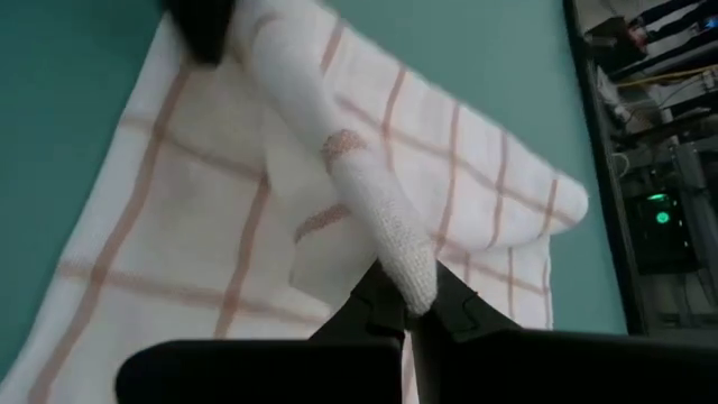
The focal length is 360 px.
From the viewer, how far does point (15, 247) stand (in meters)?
0.152

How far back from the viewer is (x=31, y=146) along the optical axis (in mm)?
161

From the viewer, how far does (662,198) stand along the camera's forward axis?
2.549 m

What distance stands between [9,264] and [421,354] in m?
0.175

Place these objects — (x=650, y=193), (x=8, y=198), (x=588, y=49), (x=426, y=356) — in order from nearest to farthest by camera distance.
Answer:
(x=426, y=356) → (x=8, y=198) → (x=588, y=49) → (x=650, y=193)

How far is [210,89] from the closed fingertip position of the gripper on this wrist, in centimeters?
15.3

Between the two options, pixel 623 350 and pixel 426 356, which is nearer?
pixel 623 350

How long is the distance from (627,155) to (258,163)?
11.306 ft

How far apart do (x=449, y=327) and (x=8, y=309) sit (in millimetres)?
181

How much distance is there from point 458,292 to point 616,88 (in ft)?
12.888

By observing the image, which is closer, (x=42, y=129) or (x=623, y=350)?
(x=623, y=350)

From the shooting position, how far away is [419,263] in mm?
82

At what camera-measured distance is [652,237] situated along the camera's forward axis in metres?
2.486

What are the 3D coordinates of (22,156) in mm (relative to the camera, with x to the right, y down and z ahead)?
(-149, -21, 158)

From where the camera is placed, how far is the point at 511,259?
1.095 ft

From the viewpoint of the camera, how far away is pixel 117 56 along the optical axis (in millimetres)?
189

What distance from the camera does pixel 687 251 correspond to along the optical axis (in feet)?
7.619

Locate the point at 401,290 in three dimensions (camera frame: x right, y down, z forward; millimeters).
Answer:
(8, 18, 78)

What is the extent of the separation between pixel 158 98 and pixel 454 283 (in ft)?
0.603

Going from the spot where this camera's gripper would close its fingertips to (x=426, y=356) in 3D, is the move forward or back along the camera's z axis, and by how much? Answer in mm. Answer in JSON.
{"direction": "back", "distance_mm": 36}

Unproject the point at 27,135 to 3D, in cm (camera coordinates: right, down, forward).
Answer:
(-14.9, -3.1, 16.0)

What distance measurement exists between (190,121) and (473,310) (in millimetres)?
183

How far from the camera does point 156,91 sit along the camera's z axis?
191mm

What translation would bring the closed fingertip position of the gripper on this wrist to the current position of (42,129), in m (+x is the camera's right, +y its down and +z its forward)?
(-0.156, -0.052, 0.054)

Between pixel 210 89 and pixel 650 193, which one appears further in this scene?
pixel 650 193

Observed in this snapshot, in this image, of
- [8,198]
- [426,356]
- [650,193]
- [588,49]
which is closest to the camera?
[426,356]

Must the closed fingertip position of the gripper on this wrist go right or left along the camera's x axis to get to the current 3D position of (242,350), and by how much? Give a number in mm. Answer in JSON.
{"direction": "left", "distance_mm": 22}
